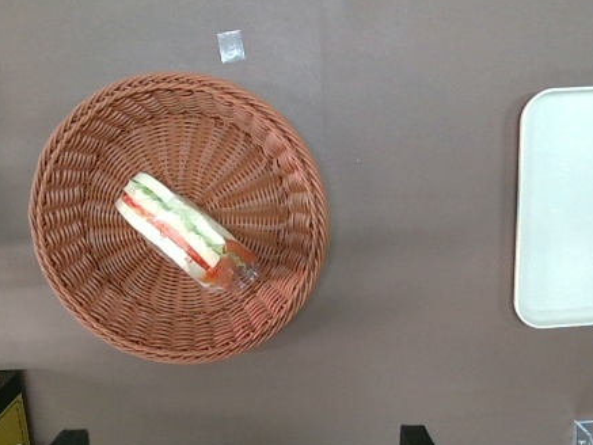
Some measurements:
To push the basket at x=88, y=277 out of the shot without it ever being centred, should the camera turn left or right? right
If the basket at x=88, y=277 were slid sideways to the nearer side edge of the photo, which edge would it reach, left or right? left
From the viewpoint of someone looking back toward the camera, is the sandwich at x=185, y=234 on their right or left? right
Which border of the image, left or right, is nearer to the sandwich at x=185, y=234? left
